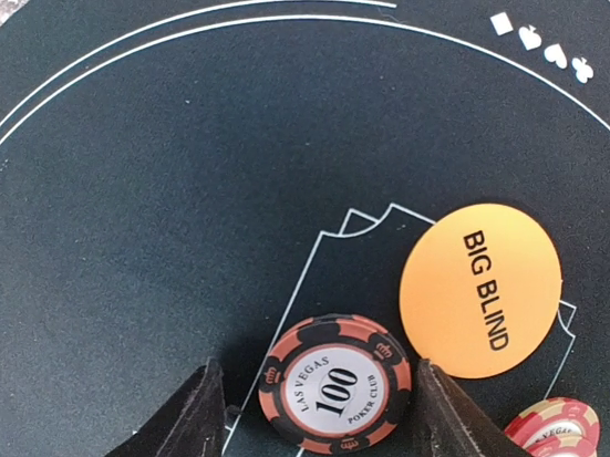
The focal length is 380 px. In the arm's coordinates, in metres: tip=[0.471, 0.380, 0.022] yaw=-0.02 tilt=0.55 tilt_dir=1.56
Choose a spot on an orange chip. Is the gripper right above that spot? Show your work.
Orange chip: at (481, 280)
Going straight down, the gripper lands at: (319, 385)
Gap right in the image ≈ 0.043 m
Gap up in the image ≈ 0.029 m
Image right, in the arm's axes = (cos(yaw), sin(yaw)) = (cos(-0.02), sin(-0.02)) = (1.000, -0.020)
Image up, in the arm's axes = (-sin(yaw), cos(yaw)) = (0.020, 1.000)
Move = gap right × image right + gap up × image up = 0.043 × (1.000, -0.020) + 0.029 × (0.020, 1.000) = (0.044, 0.028) m
Target = tip + move = (0.471, 0.380) + (0.044, 0.028) = (0.515, 0.408) m
Length of the move = √(0.044² + 0.028²) = 0.052 m
Lined up (within 0.02 m)? 0.052 ≥ 0.02, so no
